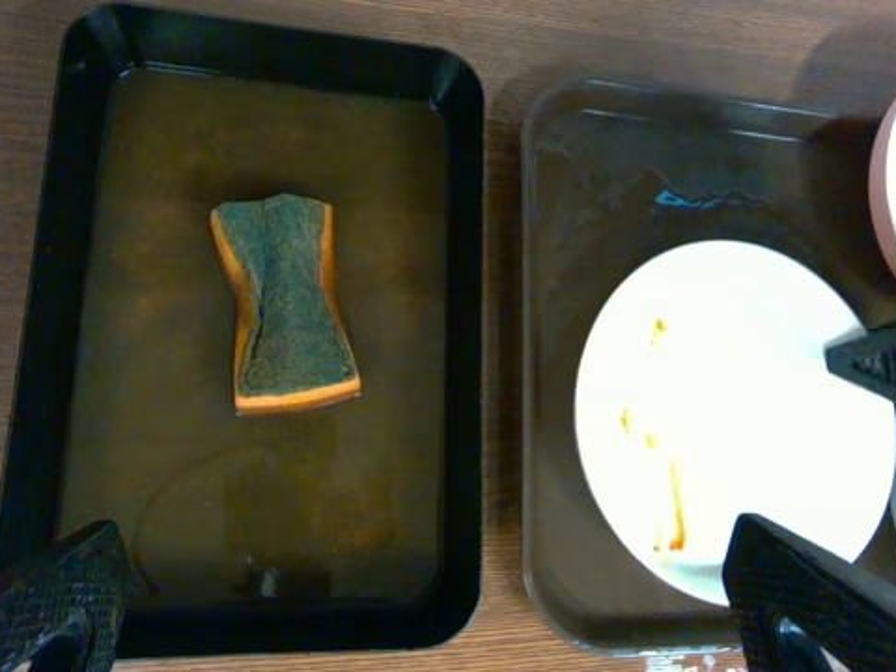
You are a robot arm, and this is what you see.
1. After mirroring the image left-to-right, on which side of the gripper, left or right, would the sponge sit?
right
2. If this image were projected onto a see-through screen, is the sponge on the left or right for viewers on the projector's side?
left
